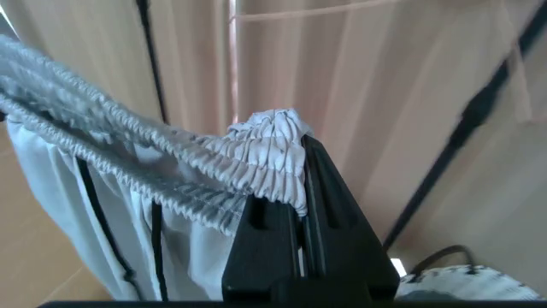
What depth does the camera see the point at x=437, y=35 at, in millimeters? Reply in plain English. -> The distance from the camera to the point at x=437, y=35 is 562 mm.
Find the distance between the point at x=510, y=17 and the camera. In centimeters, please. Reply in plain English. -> The point at x=510, y=17 lies at roughly 49.9 cm from the camera.
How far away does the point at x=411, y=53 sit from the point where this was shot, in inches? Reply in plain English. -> The camera sees the point at x=411, y=53 at a depth of 23.7 in.
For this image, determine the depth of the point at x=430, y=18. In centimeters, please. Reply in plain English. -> Along the camera's viewing axis, the point at x=430, y=18 is 54.8 cm out.
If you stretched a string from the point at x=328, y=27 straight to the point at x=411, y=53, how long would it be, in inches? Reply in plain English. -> Straight-line distance, the point at x=328, y=27 to the point at x=411, y=53: 7.5 in.
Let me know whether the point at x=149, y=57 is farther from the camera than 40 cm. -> yes
